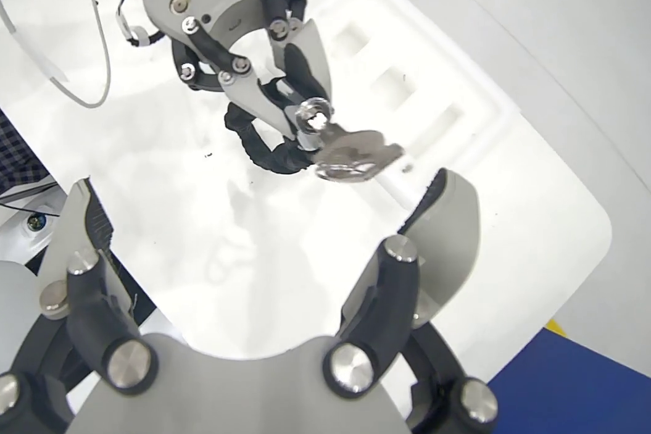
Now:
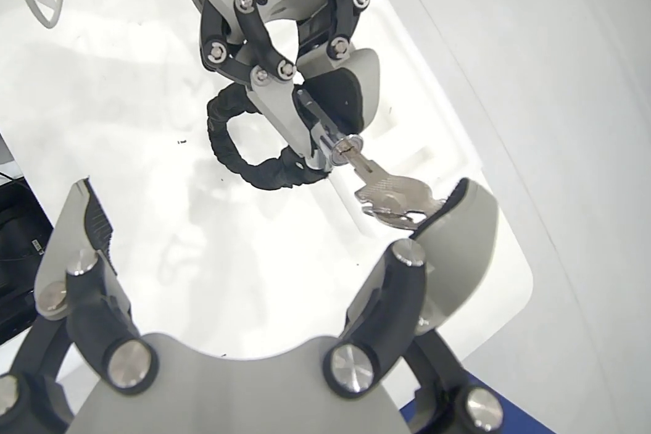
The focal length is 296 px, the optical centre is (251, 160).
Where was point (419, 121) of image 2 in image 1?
[439, 81]
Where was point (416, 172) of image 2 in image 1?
[447, 133]
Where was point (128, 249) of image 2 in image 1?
[182, 262]
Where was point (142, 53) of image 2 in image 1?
[160, 84]
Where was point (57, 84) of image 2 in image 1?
[95, 129]
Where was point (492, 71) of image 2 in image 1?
[524, 12]
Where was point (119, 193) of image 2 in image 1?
[164, 213]
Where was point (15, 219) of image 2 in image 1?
hidden
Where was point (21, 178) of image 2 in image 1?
hidden
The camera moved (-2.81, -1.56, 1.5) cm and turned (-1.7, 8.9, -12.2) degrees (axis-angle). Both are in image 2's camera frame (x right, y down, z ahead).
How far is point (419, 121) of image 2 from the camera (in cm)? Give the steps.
Same point in image 1: (439, 81)
Lens distortion: too large to triangulate
Depth by eye ≈ 43.6 cm
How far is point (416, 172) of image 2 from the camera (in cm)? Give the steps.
Same point in image 1: (447, 133)
Lens distortion: too large to triangulate
Depth by eye ≈ 43.1 cm
